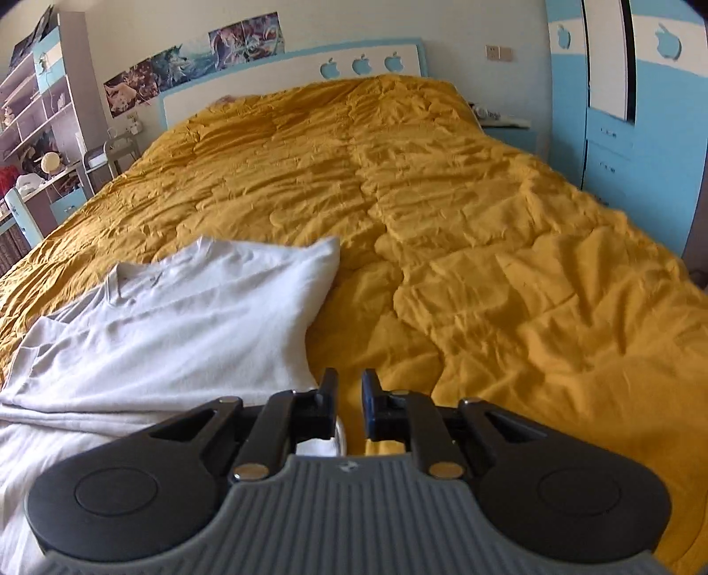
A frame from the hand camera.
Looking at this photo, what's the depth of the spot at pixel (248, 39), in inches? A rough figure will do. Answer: Roughly 53 in
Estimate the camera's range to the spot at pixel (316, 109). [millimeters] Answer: Roughly 1304 mm
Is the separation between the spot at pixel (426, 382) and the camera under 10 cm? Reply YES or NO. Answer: NO
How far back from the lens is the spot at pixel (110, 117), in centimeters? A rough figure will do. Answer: Roughly 151 cm
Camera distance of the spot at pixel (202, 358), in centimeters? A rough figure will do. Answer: Roughly 24 cm
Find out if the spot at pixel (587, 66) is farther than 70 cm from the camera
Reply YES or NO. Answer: YES
